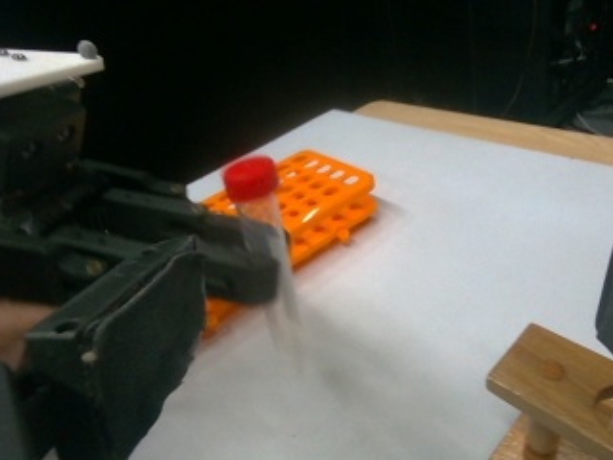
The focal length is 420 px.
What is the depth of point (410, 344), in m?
0.287
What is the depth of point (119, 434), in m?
0.062
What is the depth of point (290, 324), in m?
0.201
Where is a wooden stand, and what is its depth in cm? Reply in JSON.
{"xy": [554, 378], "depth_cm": 15.5}
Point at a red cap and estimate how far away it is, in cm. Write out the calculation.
Position in the image: (249, 177)
Opposite edges: (224, 184), (274, 172)
Size in the image = √((274 − 224)² + (184 − 172)²) = 51 px
True size ≈ 1.9 cm
Depth = focal length × true size / size in the image = 420 × 1.9 / 51 = 15.6 cm
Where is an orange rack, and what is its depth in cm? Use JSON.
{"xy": [328, 204], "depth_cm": 36.7}
